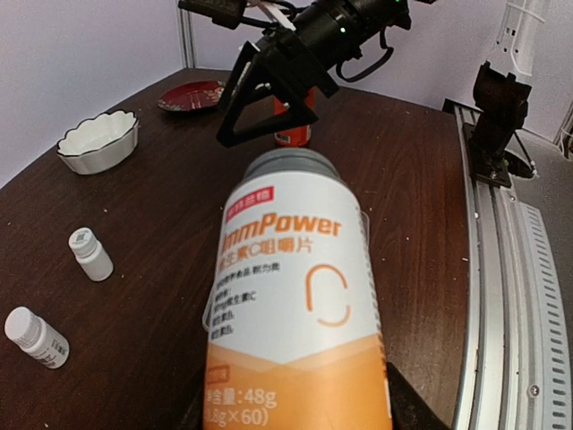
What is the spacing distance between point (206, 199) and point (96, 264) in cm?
14.7

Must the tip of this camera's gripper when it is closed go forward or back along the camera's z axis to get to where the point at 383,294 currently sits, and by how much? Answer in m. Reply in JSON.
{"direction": "forward", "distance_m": 0.162}

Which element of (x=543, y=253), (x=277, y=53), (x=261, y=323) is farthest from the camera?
(x=543, y=253)

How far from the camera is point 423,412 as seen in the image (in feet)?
0.192

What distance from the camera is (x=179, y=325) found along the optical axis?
0.228m

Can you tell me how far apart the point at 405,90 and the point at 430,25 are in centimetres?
16.8

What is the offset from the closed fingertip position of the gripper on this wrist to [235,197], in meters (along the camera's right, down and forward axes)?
(-0.020, -0.062, 0.003)

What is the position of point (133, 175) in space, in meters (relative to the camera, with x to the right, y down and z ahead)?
(-0.221, -0.068, 0.372)

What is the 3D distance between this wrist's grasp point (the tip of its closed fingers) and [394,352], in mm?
155

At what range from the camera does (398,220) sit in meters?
0.322

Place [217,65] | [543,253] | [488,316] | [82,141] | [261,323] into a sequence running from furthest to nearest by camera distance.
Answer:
[217,65]
[82,141]
[543,253]
[488,316]
[261,323]

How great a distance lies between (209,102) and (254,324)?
546 millimetres

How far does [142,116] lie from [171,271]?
390 mm

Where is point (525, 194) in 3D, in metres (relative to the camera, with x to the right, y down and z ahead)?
(0.352, -0.045, 0.366)

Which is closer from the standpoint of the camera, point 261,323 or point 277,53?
point 261,323

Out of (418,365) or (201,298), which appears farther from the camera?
(201,298)

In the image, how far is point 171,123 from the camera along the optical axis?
0.478 m

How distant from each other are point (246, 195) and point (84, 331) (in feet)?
0.775

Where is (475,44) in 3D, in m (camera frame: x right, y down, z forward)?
(0.385, -0.382, 0.482)

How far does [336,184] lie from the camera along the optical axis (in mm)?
93

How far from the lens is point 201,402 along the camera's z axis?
0.217ft

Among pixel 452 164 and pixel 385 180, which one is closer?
pixel 385 180

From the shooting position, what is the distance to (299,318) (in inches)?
2.53

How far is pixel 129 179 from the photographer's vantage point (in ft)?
1.200

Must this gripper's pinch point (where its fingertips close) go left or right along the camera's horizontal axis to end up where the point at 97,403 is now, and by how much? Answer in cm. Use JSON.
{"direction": "left", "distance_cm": 15.5}

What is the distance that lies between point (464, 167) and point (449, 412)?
1.162 ft

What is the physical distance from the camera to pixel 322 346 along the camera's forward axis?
61mm
